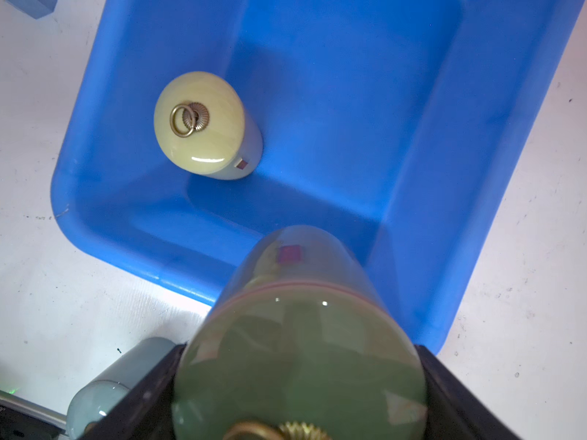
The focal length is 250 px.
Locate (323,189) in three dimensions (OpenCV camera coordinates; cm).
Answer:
(3.7, -3.4, 29.8)

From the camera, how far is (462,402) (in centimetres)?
6.5

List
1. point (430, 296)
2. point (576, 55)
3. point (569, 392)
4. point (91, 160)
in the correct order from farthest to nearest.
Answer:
point (569, 392)
point (576, 55)
point (91, 160)
point (430, 296)

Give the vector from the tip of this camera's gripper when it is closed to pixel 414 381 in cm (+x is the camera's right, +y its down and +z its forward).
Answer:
(3.1, -0.5, -2.2)

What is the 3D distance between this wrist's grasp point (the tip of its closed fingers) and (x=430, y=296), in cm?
13.1

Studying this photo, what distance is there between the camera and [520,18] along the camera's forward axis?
182 mm

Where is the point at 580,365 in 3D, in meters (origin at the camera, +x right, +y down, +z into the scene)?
(0.354, 0.167, 0.286)

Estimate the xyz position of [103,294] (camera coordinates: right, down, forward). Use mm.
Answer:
(-241, 89, 327)

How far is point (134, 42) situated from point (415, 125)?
0.29 meters

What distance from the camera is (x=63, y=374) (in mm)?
337

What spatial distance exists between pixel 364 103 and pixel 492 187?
172 millimetres

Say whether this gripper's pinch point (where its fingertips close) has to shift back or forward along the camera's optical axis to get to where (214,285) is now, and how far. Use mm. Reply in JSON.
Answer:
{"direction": "forward", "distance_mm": 95}

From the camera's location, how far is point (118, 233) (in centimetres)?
20.6

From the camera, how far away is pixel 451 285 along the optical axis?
173 mm

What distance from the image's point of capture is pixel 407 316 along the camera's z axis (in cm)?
20.0

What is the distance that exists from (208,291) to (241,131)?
0.13 metres

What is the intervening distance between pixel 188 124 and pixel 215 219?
0.12 m

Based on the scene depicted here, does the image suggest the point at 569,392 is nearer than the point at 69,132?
No

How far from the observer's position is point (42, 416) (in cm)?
34.2

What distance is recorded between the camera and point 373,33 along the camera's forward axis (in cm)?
28.3

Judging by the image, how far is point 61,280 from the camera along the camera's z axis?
33.0cm

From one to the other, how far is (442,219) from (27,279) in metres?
0.49

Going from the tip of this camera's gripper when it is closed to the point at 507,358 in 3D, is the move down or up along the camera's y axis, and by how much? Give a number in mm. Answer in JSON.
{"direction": "down", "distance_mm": 110}

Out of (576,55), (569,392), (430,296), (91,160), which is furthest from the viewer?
(569,392)

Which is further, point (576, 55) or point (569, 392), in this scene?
point (569, 392)

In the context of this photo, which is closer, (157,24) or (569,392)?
(157,24)

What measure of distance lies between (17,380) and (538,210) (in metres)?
0.69
